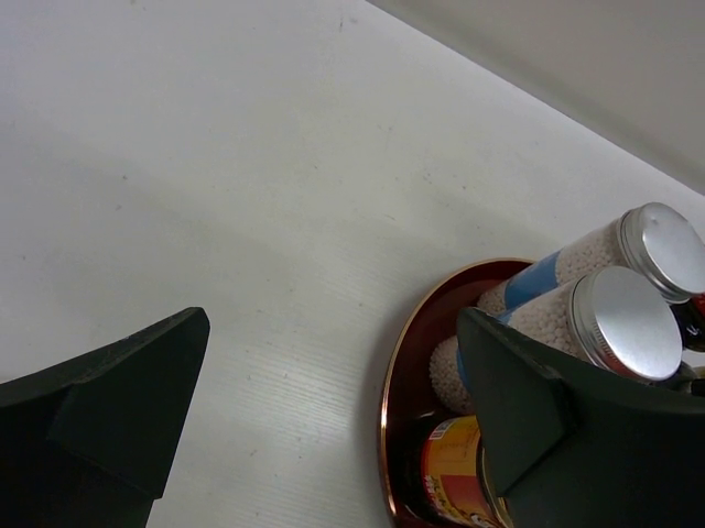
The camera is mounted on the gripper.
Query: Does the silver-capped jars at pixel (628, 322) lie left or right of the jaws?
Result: Right.
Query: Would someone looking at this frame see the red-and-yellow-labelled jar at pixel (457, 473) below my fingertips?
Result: Yes.
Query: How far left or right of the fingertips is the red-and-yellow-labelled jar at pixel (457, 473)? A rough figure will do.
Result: 6 centimetres right.
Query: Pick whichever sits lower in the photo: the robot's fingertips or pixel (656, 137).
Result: The robot's fingertips.
